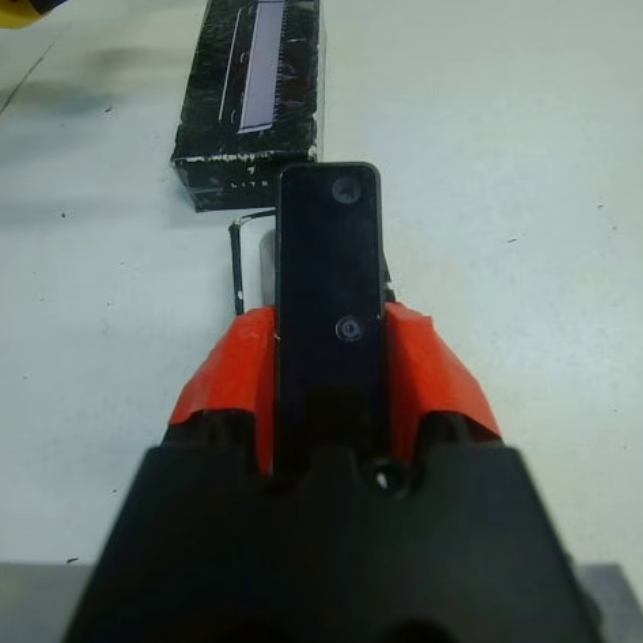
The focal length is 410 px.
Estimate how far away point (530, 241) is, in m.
0.151
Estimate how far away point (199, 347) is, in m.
0.147
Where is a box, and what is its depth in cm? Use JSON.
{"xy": [252, 114], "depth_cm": 15.4}
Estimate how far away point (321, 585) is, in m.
0.045
